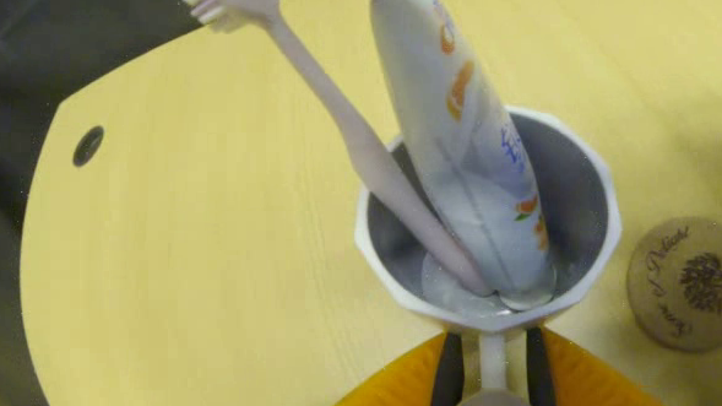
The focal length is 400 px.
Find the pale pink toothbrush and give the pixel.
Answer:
(372,160)

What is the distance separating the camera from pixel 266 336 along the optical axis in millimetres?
244

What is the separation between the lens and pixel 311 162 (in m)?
0.300

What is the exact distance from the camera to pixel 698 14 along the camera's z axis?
0.276 meters

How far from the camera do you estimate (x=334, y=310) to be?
0.241 metres

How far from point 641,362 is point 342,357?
0.593ft

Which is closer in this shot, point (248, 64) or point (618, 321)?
point (618, 321)

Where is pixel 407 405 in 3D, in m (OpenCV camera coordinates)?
(0.008, 0.061, 0.091)

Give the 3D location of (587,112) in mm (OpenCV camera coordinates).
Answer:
(173, -80, 258)

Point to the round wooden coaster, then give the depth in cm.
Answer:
(693, 283), 17.7 cm

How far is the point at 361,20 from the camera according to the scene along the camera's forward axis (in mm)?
380

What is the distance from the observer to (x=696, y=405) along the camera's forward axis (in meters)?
0.142

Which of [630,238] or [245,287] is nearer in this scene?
[630,238]

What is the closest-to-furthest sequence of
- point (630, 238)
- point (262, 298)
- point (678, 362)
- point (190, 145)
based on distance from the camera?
point (678, 362) < point (630, 238) < point (262, 298) < point (190, 145)

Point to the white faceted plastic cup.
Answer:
(582, 211)

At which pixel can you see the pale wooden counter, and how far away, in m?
[188, 237], 0.298 m

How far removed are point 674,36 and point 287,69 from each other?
40.5cm

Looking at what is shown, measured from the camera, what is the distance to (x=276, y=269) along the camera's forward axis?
0.870 feet

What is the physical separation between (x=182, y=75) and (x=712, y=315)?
1.855 ft

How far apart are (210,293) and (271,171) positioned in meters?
0.117

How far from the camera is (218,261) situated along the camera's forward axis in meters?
0.280
